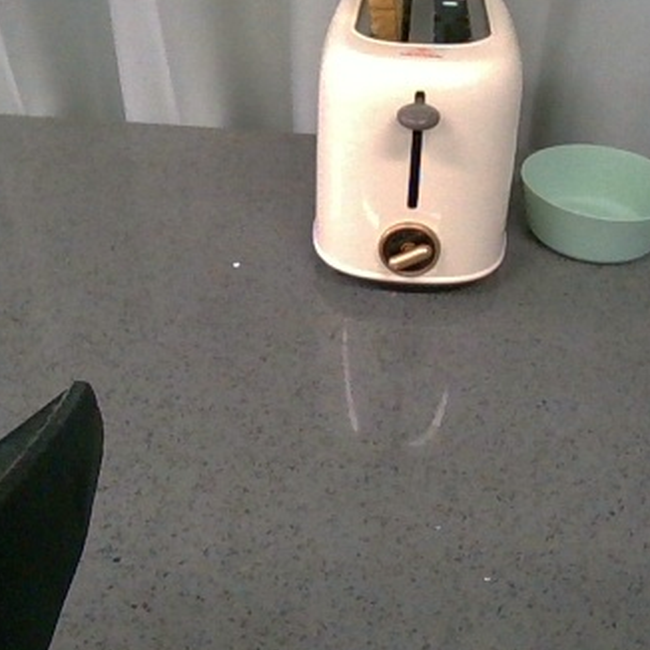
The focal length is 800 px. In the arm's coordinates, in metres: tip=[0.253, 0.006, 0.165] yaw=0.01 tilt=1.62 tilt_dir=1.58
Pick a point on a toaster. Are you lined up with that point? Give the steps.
Toaster: at (419, 130)
Spot straight below the gripper: below the picture
Gap right in the picture: about 0.041 m
Gap up in the picture: about 0.358 m
Picture right, in the arm's axes = (cos(yaw), sin(yaw)) = (cos(0.01), sin(0.01)) = (1.000, 0.010)
Picture up, in the arm's axes = (-sin(yaw), cos(yaw)) = (-0.010, 1.000)
Move = gap right * picture right + gap up * picture up = 0.041 * (1.000, 0.010) + 0.358 * (-0.010, 1.000) = (0.037, 0.358) m
Goal = tip + move = (0.253, 0.006) + (0.037, 0.358) = (0.290, 0.364) m
Length of the move = sqrt(0.037^2 + 0.358^2) = 0.360 m
Lined up (within 0.02 m)? 0.360 >= 0.02, so no
